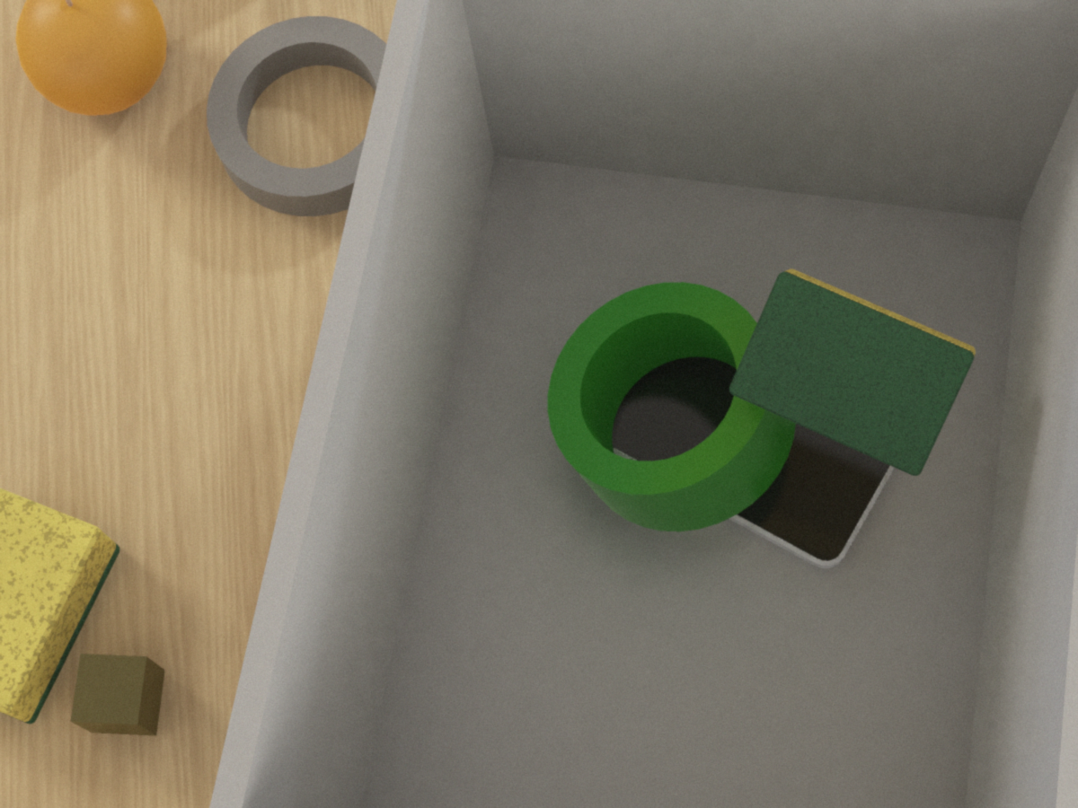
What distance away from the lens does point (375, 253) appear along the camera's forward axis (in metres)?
0.707

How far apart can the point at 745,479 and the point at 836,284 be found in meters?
0.147

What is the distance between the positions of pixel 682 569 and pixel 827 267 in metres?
0.177

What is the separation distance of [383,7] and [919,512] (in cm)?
40.5

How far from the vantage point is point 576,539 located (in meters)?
0.871

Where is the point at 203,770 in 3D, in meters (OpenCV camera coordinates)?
(-0.161, 0.176, 0.849)

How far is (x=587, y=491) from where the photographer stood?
879 mm

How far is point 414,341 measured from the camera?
807 millimetres

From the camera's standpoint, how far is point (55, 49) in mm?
915

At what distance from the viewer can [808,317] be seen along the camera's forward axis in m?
0.761

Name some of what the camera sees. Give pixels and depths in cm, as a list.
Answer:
- block (118, 694): 83.2 cm

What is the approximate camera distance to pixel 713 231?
922 millimetres

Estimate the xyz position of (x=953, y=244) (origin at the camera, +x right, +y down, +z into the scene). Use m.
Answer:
(0.213, -0.082, 0.910)

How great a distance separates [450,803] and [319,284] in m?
0.280

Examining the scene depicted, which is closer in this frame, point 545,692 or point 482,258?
point 545,692

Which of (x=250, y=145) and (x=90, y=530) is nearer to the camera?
(x=90, y=530)

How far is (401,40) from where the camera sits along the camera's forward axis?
2.374ft

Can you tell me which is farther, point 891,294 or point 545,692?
point 891,294
